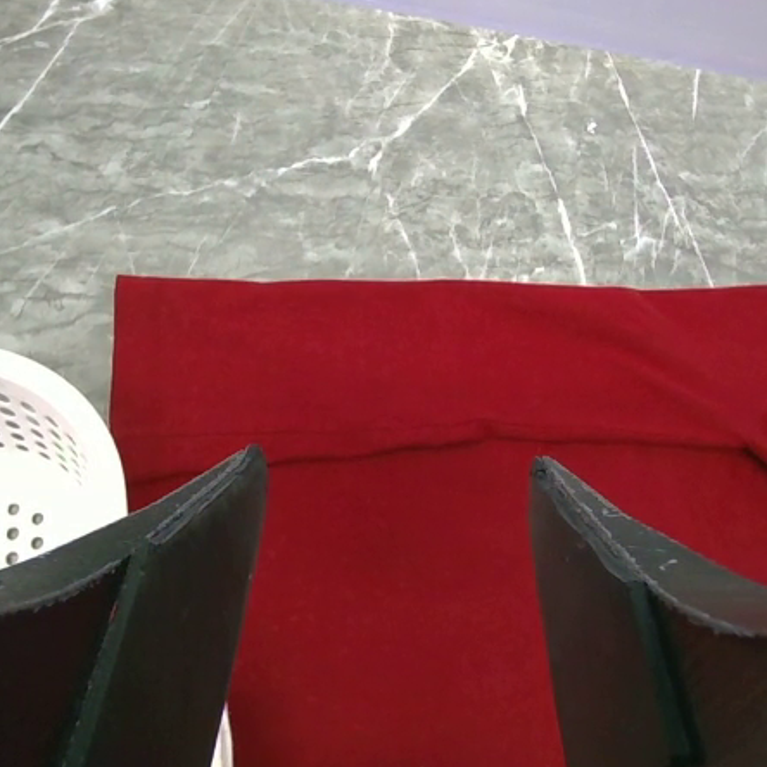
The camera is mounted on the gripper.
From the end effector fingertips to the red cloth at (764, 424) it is 394 mm.
